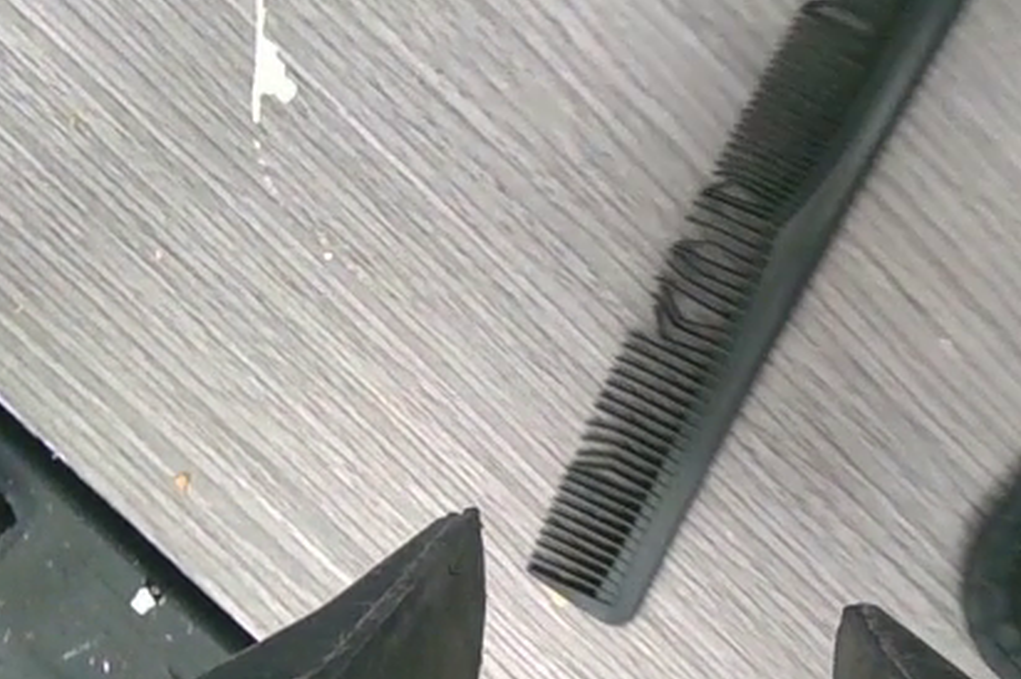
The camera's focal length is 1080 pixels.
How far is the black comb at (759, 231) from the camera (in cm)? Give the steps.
Real size ≈ 2.4 cm
Edges: (696, 196), (816, 262)
Size in pixels = √((816 - 696)² + (262 - 196)²) = 137 px
Distance = focal length × real size / size in pixels = 1080 × 2.4 / 137 = 18.9 cm
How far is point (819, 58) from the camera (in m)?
0.180
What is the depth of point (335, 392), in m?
0.218
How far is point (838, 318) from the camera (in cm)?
19.6
